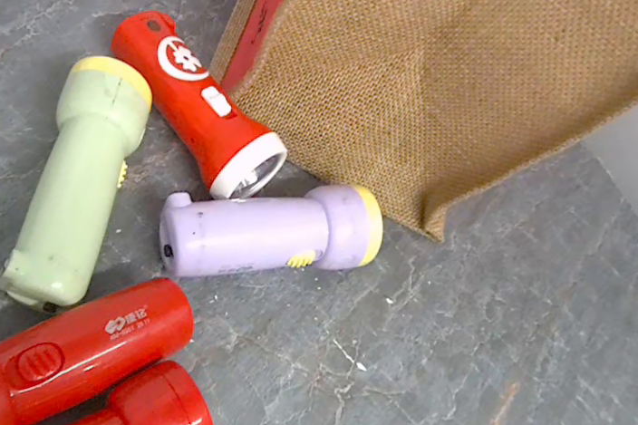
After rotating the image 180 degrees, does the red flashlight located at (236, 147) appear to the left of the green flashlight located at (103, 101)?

yes

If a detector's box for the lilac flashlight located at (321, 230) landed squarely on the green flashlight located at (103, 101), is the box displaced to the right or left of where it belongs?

left

